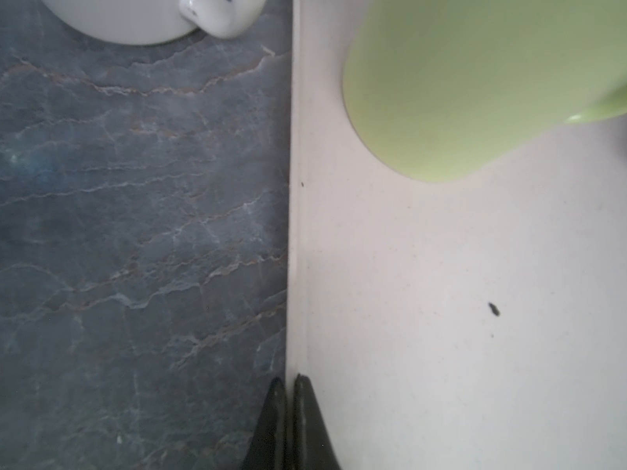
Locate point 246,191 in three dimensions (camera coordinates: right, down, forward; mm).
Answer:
(-29, -17, 110)

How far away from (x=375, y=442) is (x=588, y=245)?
0.438 feet

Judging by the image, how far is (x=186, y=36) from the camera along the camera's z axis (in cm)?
11.5

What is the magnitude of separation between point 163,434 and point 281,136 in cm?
11.9

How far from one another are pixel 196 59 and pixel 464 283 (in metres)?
0.15

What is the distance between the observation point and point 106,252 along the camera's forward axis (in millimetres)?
95

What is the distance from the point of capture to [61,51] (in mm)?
102

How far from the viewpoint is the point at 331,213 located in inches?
4.41

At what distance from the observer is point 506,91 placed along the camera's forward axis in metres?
0.08

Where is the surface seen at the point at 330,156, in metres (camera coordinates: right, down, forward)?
(0.007, -0.032, 0.116)

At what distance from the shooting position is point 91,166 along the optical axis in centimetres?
9.8

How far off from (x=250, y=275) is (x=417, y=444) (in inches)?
3.53

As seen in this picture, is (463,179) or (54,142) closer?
(54,142)

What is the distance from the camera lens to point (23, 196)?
0.09 metres

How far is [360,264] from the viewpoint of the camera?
0.365 feet

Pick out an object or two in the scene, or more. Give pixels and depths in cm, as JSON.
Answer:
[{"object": "light green mug", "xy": [466, 81], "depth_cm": 7.7}]

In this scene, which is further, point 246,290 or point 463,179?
point 463,179

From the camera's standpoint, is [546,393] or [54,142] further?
[546,393]
